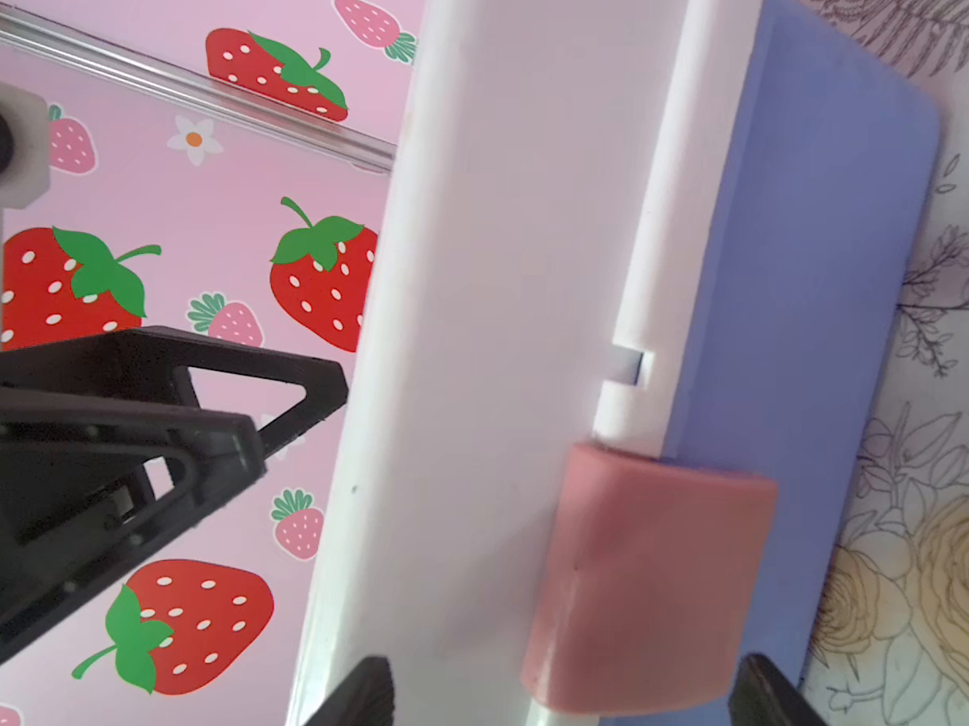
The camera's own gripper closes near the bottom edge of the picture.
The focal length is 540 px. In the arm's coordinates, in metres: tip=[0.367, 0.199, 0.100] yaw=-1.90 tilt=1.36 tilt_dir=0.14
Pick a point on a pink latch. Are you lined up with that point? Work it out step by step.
Pink latch: pixel (642, 579)
Where the gripper would land if lowered vertically: (892, 704)
Error right in the picture ≈ 0.009 m, ignoring height (the point only appears left of the landing spot because of the viewpoint)
Error up in the picture ≈ 0.018 m
Picture right, in the arm's axes = (cos(yaw), sin(yaw)) = (cos(-1.90), sin(-1.90)) = (-0.323, -0.946)
Picture up, in the arm's axes = (-sin(yaw), cos(yaw)) = (0.946, -0.323)
Move = error right × picture right + error up × picture up = 0.009 × (-0.323, -0.946) + 0.018 × (0.946, -0.323) = (0.014, -0.014) m
New position = tip + move = (0.367, 0.199) + (0.014, -0.014) = (0.381, 0.185) m
Length of the move = √(0.014² + (-0.014)²) = 0.01980 m
Lined up (within 0.02 m)? 0.01980 < 0.02, so yes
